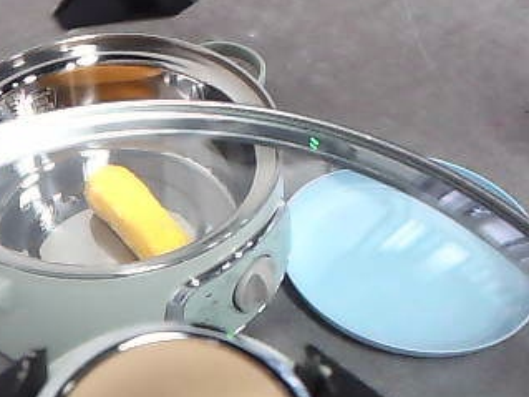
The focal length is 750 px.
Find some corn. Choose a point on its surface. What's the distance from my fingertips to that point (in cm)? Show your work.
Where the fingertips would meet: at (172, 372), depth ≈ 13.3 cm
Corn: at (121, 201), depth ≈ 53.3 cm
Ahead = object depth - fingertip depth = 53.3 - 13.3 = 40.0 cm
Right of the fingertips ≈ -3.6 cm
Down from the fingertips ≈ -4.0 cm
Straight-line distance = sqrt(ahead^2 + right^2 + down^2) = sqrt(40.0^2 + (-3.6)^2 + (-4.0)^2) = 40.4 cm
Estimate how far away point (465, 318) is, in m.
0.543
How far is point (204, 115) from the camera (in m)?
0.198
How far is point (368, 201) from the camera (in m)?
0.619
